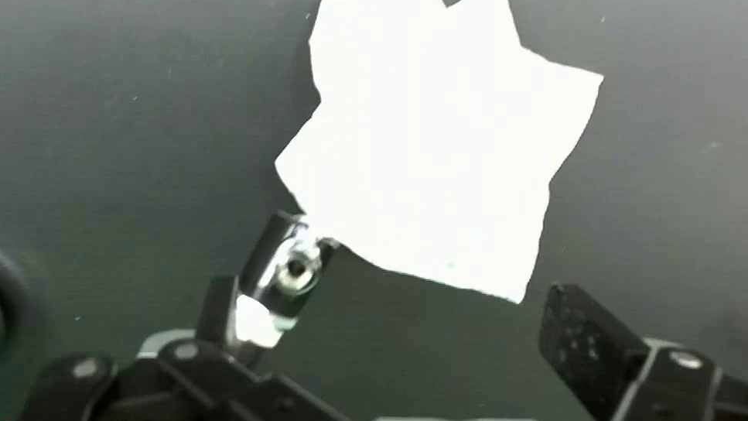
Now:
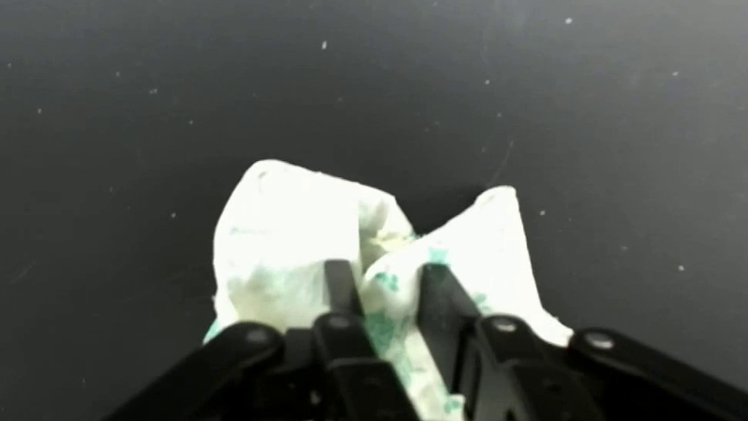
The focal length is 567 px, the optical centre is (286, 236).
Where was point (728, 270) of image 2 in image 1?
[629, 20]
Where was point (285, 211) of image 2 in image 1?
[371, 2]
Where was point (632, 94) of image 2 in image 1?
out of view
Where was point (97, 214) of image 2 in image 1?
[262, 21]
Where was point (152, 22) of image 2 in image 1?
out of view
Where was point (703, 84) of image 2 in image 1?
out of view
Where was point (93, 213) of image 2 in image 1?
[260, 20]
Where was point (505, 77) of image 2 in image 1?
out of view
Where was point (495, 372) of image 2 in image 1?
on the gripper
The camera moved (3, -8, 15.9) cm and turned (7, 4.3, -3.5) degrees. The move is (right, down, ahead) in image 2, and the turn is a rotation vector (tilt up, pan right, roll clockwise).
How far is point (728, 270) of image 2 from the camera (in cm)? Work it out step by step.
Same point in image 1: (629, 20)
Lens distortion: small
Without the rotation = (629, 20) rotated by (-7, -4.3, 3.5) degrees = (572, 121)
Disparity in x = 572 - 728 = -156 px
Pixels from centre = 572 - 286 = 286 px
Depth = (focal length × move right - pixels from centre × move ahead) / disparity = (567 × 3 - 286 × 15.9) / (-156) = (1701 - 4547.4) / (-156) = -2846.4 / (-156) = 18.2 cm
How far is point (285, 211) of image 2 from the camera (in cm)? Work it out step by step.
Same point in image 1: (371, 2)
Lens distortion: small
Without the rotation = (371, 2) rotated by (-7, -4.3, 3.5) degrees = (337, 85)
Disparity in y = 85 - 211 = -126 px
Pixels from centre = 85 - 236 = -151 px
Depth = (focal length × move down - pixels from centre × move ahead) / disparity = (567 × (-8) - (-151) × 15.9) / (-126) = (-4536 - (-2400.9)) / (-126) = -2135.1 / (-126) = 16.9 cm
